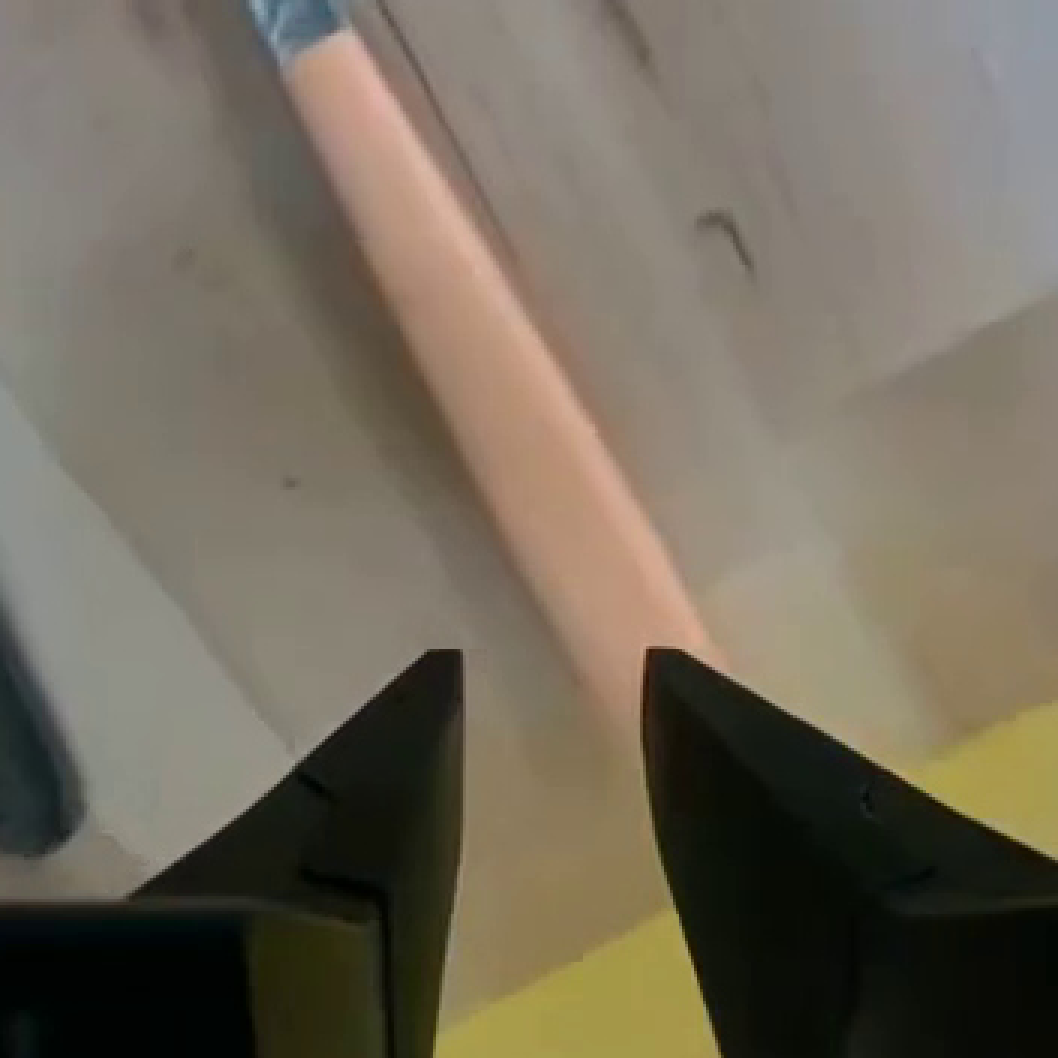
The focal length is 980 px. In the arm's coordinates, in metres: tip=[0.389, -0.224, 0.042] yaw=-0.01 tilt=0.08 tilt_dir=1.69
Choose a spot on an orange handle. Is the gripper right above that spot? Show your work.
Orange handle: pixel (590, 554)
Spot straight below the gripper: (557, 582)
Error right in the image ≈ 0.005 m
Error up in the image ≈ 0.004 m
Image right, in the arm's axes = (cos(yaw), sin(yaw)) = (cos(-0.01), sin(-0.01)) = (1.000, -0.010)
Image up, in the arm's axes = (-sin(yaw), cos(yaw)) = (0.010, 1.000)
Move = error right × image right + error up × image up = 0.005 × (1.000, -0.010) + 0.004 × (0.010, 1.000) = (0.005, 0.004) m
New position = tip + move = (0.389, -0.224) + (0.005, 0.004) = (0.394, -0.220) m
Length of the move = √(0.005² + 0.004²) = 0.006 m
Lined up (within 0.02 m)? 0.006 < 0.02, so yes
